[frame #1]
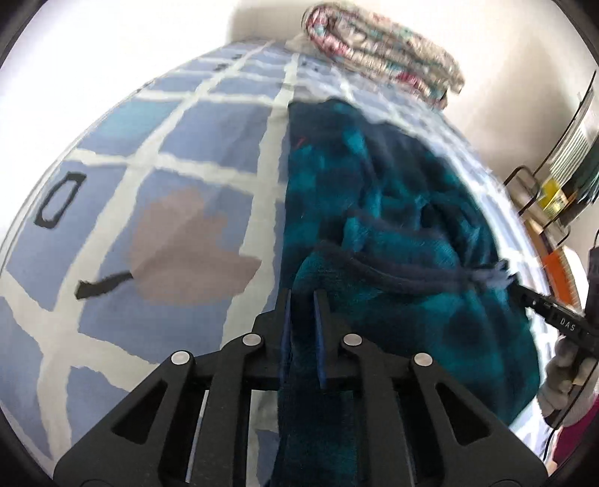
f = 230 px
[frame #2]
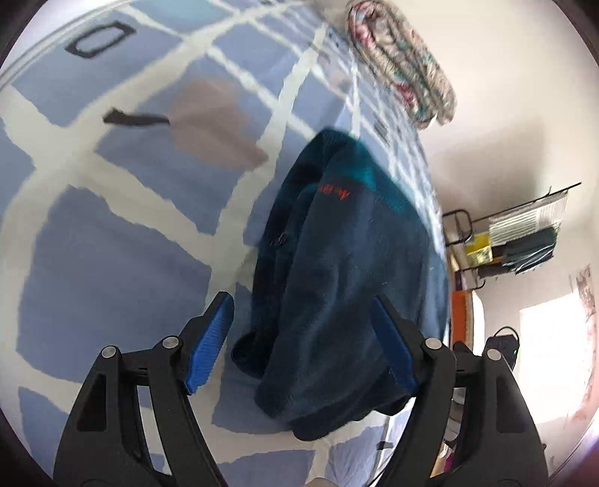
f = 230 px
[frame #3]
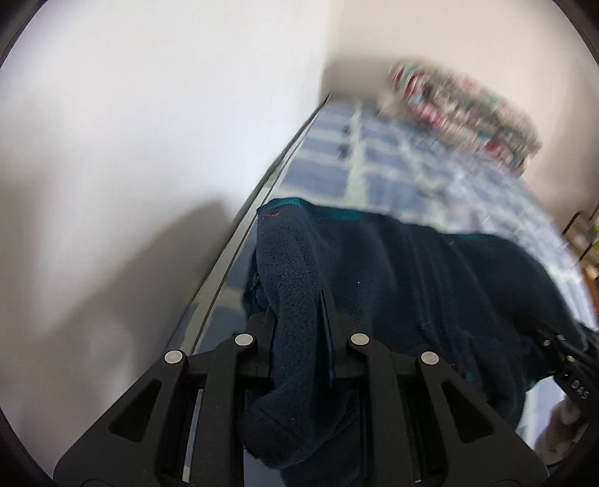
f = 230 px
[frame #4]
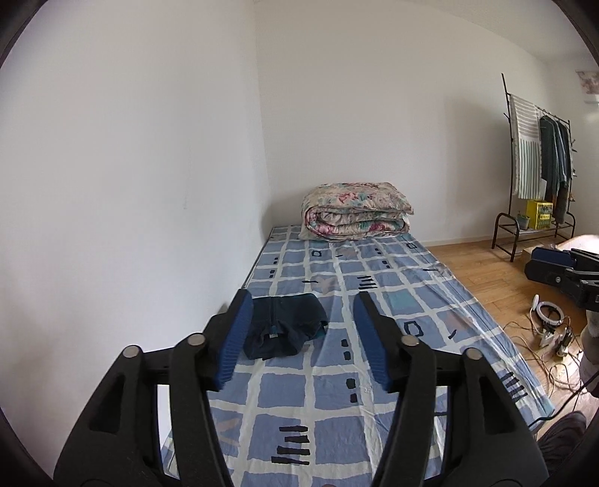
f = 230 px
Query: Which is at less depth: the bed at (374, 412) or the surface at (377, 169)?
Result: the bed at (374, 412)
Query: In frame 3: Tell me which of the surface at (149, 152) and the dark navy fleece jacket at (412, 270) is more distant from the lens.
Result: the dark navy fleece jacket at (412, 270)
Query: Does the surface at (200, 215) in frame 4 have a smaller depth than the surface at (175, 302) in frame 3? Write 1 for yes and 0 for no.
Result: 0
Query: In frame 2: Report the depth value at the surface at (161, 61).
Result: 14.1 cm
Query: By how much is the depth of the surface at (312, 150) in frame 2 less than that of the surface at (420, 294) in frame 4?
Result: 63.4 cm
